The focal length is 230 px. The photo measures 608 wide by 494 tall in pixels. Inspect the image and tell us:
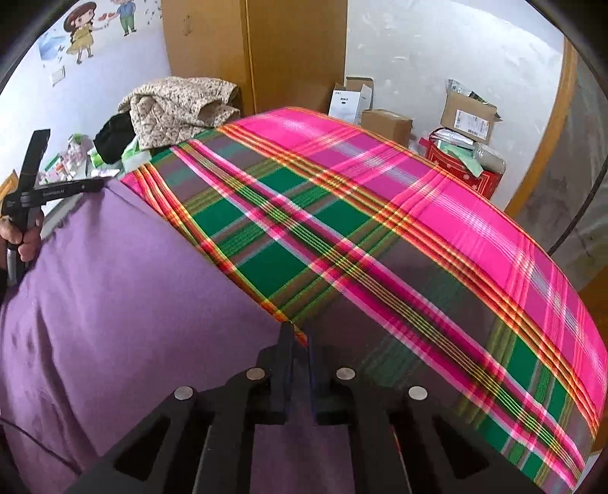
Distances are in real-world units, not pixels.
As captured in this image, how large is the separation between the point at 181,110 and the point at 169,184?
0.546m

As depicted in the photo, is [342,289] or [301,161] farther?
[301,161]

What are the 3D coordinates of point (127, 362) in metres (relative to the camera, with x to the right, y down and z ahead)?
(-0.115, 0.063, 0.113)

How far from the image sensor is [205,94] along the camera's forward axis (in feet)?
1.691

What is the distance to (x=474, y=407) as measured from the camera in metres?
0.101

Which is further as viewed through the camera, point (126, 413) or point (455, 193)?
point (455, 193)

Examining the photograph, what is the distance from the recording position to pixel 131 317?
0.130 meters

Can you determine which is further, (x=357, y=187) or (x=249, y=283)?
(x=357, y=187)

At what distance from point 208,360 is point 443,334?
15.2cm

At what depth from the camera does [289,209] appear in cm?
19.9

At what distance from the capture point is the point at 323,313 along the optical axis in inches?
5.72

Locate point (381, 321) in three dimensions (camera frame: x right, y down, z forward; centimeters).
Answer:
(5.1, 3.5, 14.1)

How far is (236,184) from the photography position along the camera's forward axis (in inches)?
8.84

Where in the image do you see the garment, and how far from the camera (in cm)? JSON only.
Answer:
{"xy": [114, 296], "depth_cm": 13.7}

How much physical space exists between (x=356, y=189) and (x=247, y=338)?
170 mm

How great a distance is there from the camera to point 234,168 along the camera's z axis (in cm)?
24.2

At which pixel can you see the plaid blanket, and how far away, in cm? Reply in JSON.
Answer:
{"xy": [380, 228], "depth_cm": 18.7}

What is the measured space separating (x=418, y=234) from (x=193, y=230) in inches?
7.73

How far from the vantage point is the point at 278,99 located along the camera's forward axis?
0.750 meters
